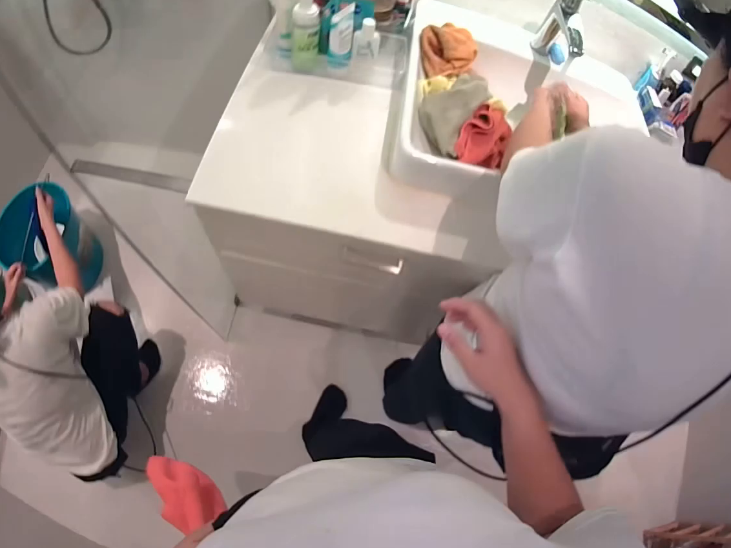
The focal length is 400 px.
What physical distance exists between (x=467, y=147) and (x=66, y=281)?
3.462 feet

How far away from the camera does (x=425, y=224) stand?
622 mm

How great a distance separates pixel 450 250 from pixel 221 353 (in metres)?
0.937

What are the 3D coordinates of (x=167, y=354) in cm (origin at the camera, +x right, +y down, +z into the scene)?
(-67.7, 29.1, 123.6)

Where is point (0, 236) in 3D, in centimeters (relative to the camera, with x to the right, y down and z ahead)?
(-124.6, -10.3, 92.6)

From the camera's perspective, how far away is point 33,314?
0.628 metres

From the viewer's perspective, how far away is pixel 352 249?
0.636m

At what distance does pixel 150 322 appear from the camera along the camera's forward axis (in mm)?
1271

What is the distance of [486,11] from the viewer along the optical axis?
754mm

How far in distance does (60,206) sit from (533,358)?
1311 mm

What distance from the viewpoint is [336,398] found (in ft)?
4.072

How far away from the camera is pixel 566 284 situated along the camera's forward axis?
30.9 cm

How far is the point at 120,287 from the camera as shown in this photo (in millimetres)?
1303

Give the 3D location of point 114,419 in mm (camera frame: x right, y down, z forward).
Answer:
(-696, 431, 905)

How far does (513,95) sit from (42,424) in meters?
1.355

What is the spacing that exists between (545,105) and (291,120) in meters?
0.455

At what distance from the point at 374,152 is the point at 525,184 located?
32.1 cm

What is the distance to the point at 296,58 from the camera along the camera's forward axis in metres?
0.671
